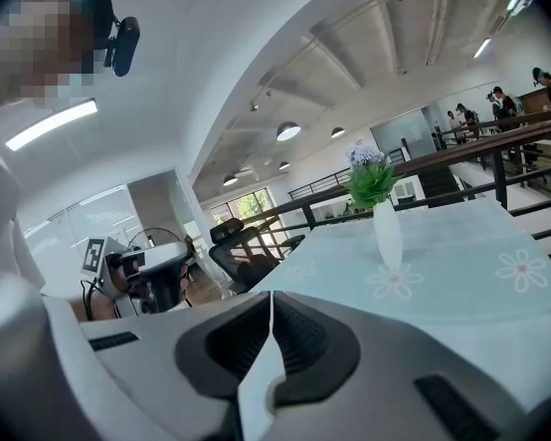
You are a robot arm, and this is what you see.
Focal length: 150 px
Prompt: How far back from the point at (161,167) is the point at (383,112) along the optical axis? Measure in metres.
Response: 1.58 metres.

Prompt: How far back from the point at (278,117) is the point at (359,132) along the optical axis? Measure in metres.
Response: 0.66 metres.

Prompt: How far back from the point at (314,108) is the point at (266,142) along the optical axis? Measure in metres.
Response: 0.90 metres.

Prompt: Give the depth of the point at (256,249) relative to the camera. Measure in metres.
Response: It's roughly 1.46 metres from the lens.

Prompt: how far between the point at (266,142) and the point at (383,112)
Measure in metres.
Response: Roughly 4.28 metres.

